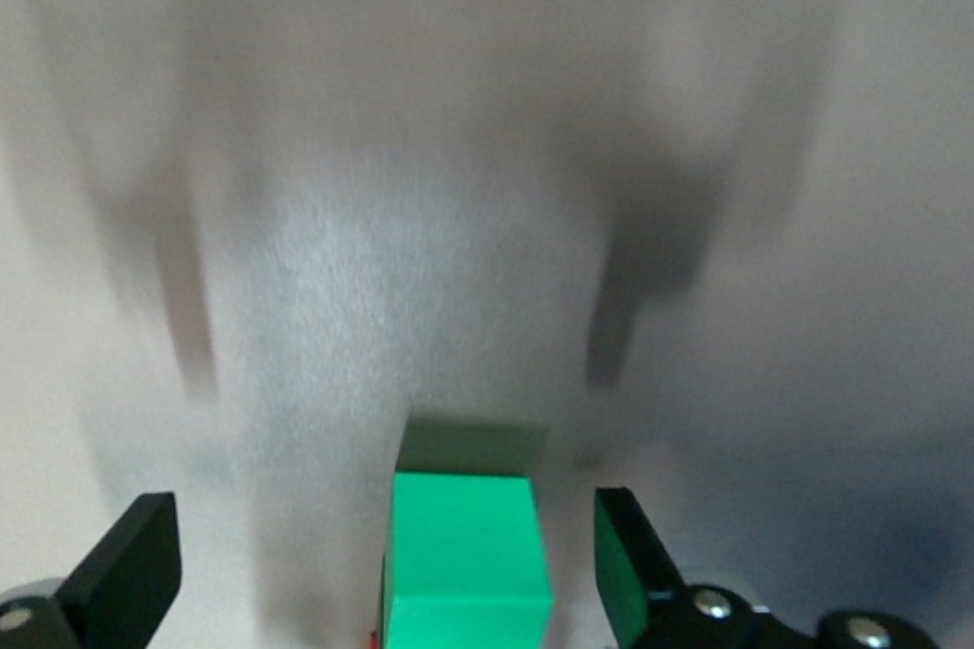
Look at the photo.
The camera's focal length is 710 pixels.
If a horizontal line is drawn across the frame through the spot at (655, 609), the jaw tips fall above it.
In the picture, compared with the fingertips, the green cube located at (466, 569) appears lower.
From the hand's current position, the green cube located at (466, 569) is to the right.
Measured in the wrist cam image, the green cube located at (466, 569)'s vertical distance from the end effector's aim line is 1 centimetre down.
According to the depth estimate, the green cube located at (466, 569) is 15 centimetres from the camera.
